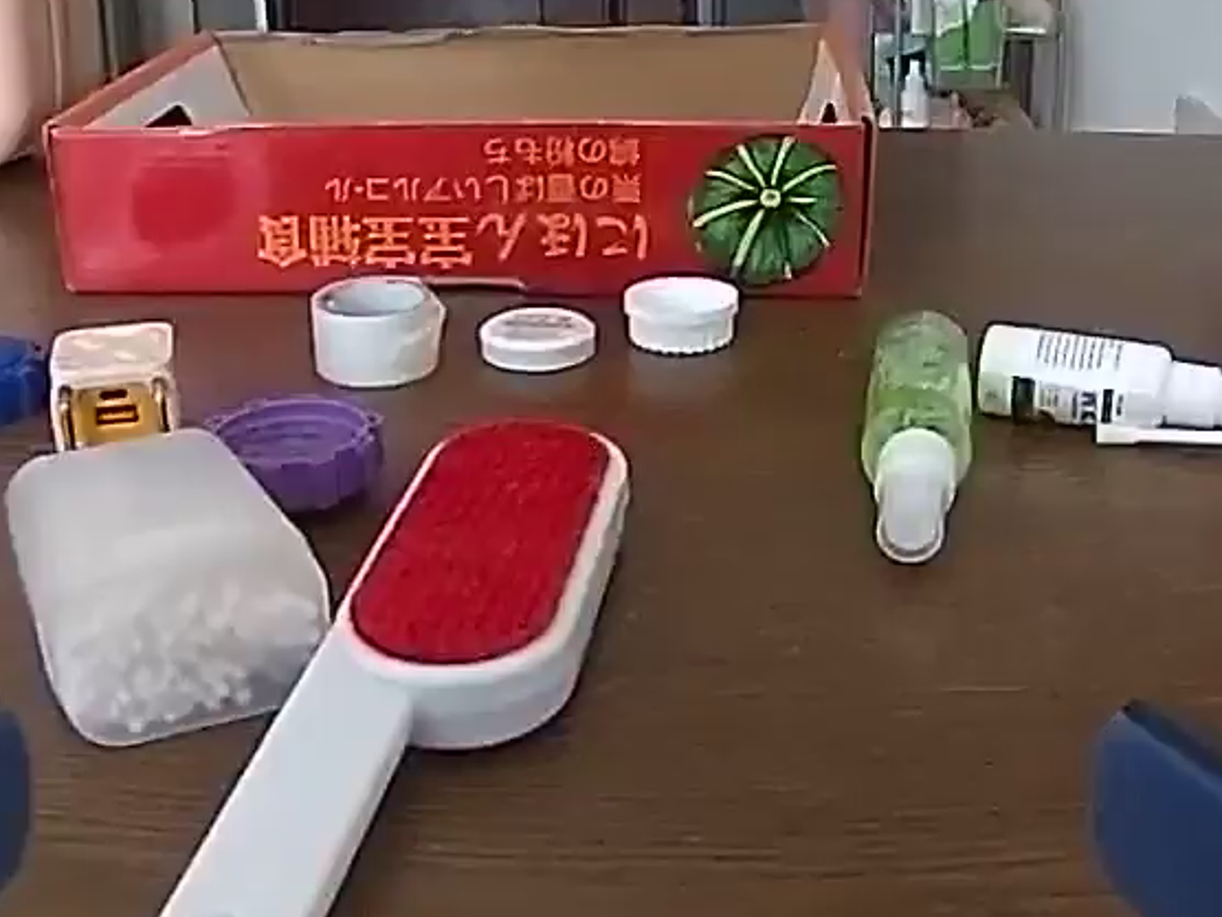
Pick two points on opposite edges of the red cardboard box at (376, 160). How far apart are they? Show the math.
Physical size ≈ 32.4 cm
Endpoints: (49, 160), (869, 160)
Size in the image = 869 - 49 = 820 px
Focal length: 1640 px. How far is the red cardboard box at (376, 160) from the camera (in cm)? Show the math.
Distance = focal length × physical size / size in the image = 1640 × 32.4 / 820 = 64.8 cm
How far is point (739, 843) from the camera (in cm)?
32.0
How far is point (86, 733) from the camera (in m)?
0.353
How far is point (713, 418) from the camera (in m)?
0.528
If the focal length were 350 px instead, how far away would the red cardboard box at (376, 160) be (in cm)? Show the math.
Distance = focal length × physical size / size in the image = 350 × 32.4 / 820 = 13.8 cm
